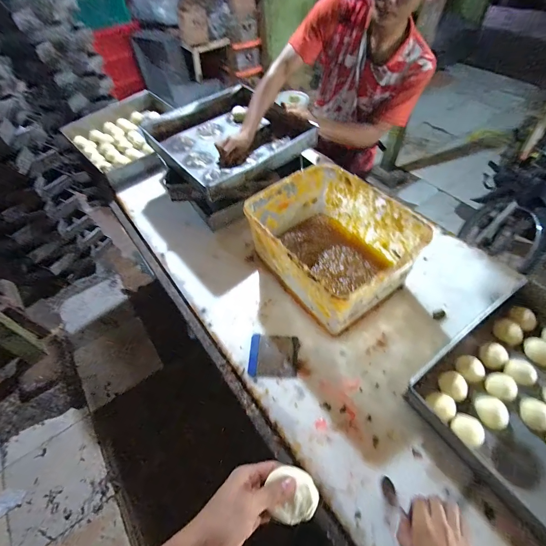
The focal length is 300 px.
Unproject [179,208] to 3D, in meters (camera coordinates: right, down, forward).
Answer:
(-0.295, -0.204, 0.945)

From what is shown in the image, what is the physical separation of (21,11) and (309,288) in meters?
2.151

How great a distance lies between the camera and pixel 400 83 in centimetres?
94.6

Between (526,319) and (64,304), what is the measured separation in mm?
2259

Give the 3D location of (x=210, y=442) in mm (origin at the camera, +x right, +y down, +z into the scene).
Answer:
(-304, 825, 1465)

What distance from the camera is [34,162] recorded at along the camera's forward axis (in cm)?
150.6

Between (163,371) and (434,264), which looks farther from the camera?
(163,371)

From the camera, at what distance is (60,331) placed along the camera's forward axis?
1782mm

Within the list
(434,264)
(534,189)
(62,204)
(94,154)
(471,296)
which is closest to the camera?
(471,296)

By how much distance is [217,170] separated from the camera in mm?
898

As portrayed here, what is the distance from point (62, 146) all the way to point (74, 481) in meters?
1.949

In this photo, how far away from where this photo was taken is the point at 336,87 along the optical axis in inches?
40.41

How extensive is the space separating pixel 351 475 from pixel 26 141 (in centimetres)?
192.9

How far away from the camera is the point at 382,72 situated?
3.078ft

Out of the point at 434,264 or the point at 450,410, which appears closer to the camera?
the point at 450,410

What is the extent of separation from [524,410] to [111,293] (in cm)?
206.4

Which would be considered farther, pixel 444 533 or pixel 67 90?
pixel 67 90

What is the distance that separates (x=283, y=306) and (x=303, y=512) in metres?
0.450

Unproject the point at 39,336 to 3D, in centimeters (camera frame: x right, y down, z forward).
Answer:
(-131.4, 35.6, 169.4)

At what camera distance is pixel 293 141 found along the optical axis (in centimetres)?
87.5

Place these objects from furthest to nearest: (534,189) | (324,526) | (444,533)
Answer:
(534,189) → (324,526) → (444,533)

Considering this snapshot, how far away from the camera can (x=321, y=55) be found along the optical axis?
96.6 centimetres

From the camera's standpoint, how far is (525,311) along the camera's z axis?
66.8 cm
